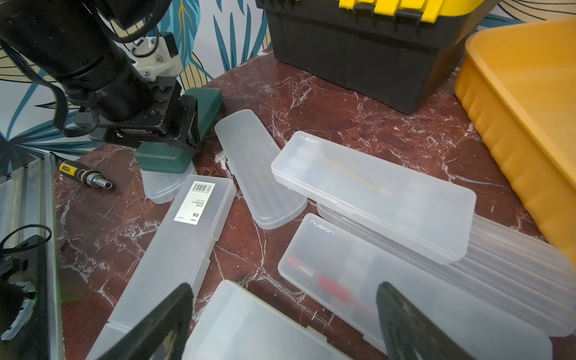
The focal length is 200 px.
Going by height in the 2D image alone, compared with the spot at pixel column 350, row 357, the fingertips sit higher.
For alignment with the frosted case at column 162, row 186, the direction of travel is left.
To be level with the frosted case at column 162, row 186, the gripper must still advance 19.3 centimeters.
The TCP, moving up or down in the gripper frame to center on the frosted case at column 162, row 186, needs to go 5.4 centimeters down.
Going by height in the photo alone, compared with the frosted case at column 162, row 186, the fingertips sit lower.
